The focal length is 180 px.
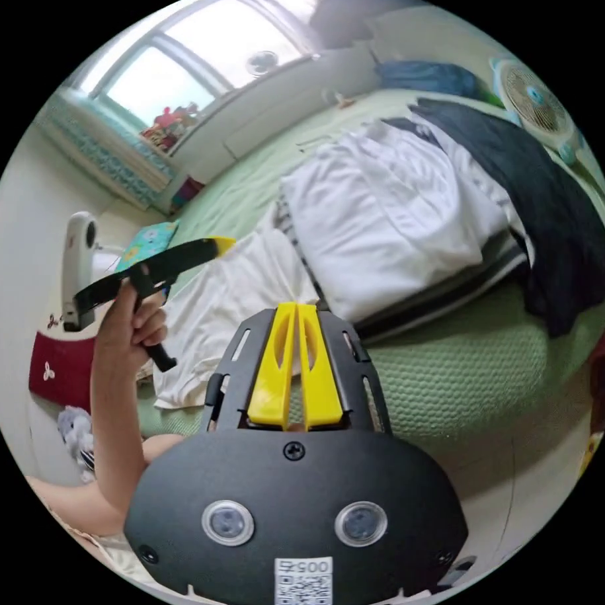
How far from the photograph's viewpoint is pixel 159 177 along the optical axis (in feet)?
3.041

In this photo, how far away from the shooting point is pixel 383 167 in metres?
0.163

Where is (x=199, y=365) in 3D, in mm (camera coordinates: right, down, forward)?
(-183, 109, 285)

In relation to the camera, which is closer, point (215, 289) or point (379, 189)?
point (379, 189)

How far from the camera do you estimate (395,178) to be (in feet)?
0.501

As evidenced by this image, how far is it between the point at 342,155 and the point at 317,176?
0.157 feet

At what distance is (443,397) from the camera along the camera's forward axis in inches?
4.46

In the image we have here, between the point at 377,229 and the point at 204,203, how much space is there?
3.403 feet

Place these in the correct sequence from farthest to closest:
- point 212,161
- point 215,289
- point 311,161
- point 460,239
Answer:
point 212,161
point 215,289
point 311,161
point 460,239

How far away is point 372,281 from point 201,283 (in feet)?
1.287

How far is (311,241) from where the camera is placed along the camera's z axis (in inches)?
8.09

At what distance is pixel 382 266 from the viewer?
0.474 ft

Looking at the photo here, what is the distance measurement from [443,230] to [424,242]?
21 mm

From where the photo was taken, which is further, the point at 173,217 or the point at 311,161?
the point at 173,217

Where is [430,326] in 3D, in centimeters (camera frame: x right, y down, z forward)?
(11.1, 2.0, 13.7)

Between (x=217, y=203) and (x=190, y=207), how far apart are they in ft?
2.032

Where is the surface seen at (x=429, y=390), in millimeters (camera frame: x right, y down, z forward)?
(106, 72, 121)

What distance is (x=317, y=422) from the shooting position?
0.185 ft

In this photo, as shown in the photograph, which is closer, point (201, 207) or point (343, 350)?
point (343, 350)

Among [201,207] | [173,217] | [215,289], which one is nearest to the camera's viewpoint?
[215,289]

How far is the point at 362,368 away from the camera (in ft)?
0.241

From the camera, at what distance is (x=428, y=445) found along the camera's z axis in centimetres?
11.7
